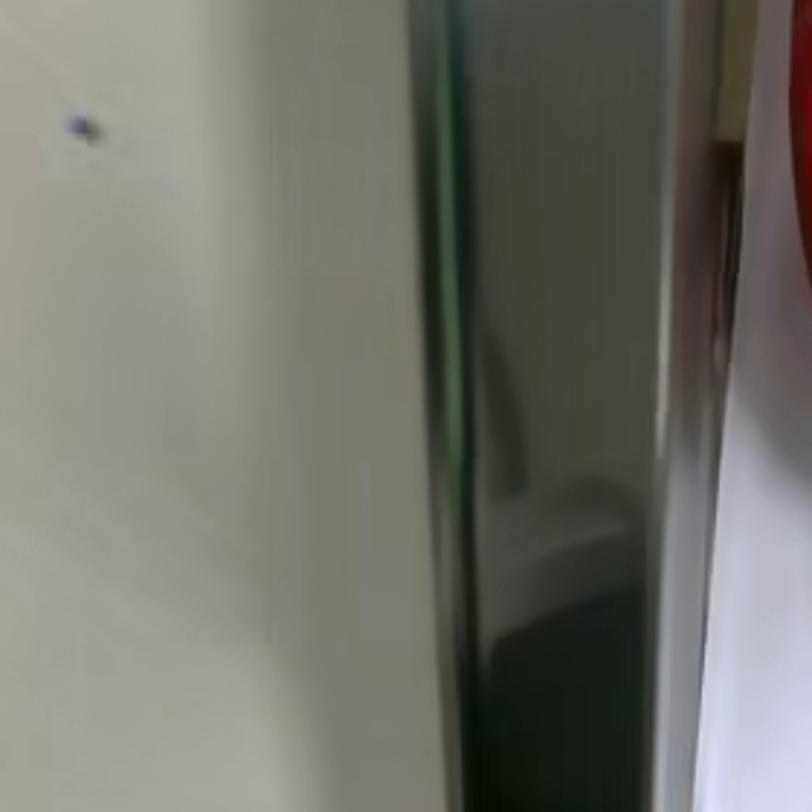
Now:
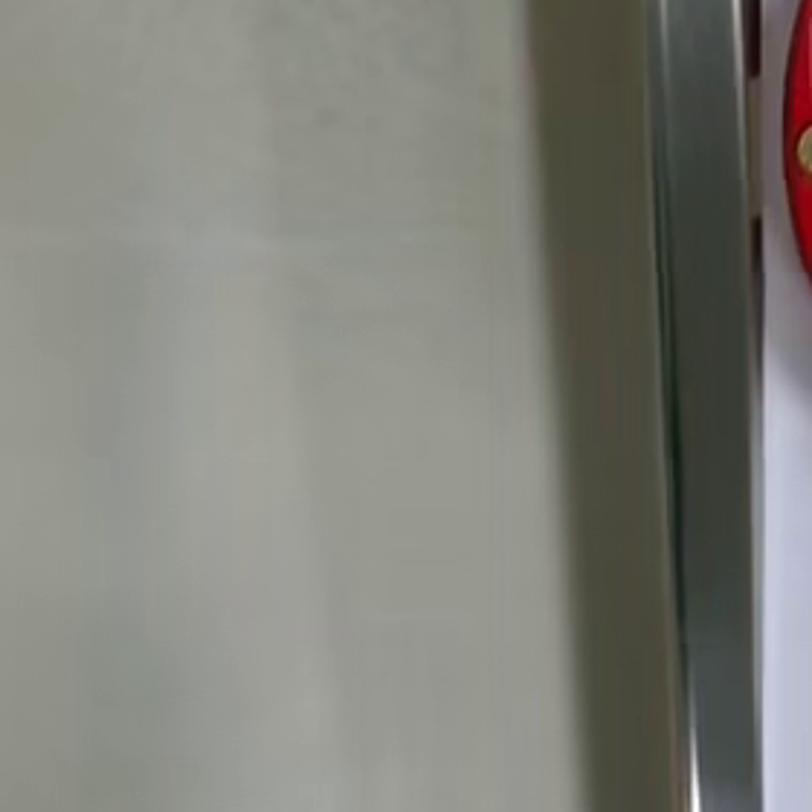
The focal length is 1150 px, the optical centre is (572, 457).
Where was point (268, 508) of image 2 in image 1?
out of view
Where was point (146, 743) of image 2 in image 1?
out of view
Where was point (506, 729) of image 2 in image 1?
out of view
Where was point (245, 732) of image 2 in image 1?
out of view
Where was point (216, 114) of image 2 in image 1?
out of view
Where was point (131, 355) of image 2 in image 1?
out of view
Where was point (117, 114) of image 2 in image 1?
out of view
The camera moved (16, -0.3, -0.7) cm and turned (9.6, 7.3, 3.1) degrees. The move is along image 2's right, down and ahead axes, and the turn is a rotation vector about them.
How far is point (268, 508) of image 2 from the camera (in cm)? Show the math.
Match in image 1: out of view, so can't triangulate
Depth by eye ≈ 15.5 cm
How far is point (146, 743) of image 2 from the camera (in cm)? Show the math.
Match in image 1: out of view, so can't triangulate
Depth by eye ≈ 15.7 cm
